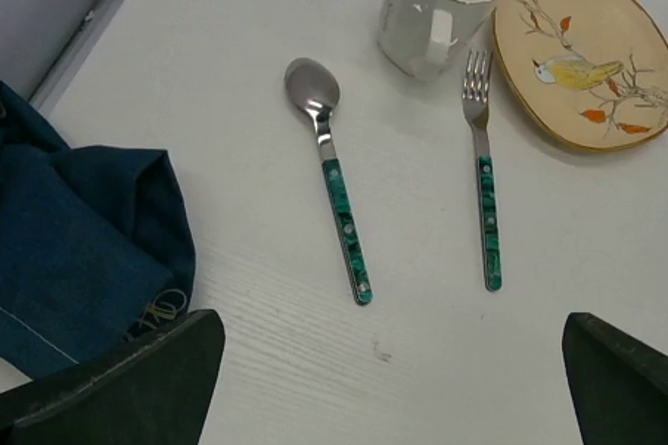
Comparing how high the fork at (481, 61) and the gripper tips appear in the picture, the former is higher.
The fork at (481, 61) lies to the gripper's right.
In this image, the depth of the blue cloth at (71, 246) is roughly 30.6 centimeters.
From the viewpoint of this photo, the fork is 52.2 centimeters away.
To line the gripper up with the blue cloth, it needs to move 17.9 centimeters to the left.
